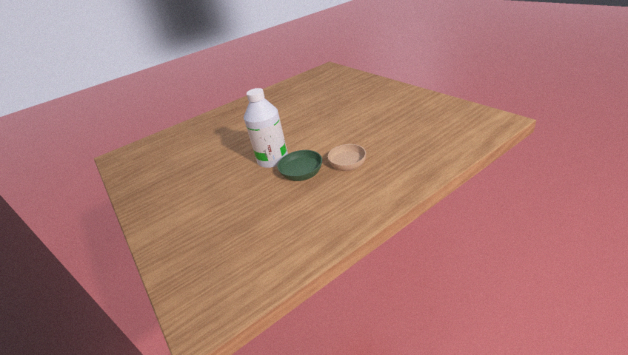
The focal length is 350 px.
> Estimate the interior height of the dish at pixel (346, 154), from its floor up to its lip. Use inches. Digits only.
0.6
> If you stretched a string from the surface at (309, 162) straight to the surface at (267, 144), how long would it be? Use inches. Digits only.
3.4
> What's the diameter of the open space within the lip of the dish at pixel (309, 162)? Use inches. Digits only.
3.2
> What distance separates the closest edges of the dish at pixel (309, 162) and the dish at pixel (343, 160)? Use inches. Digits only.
0.4
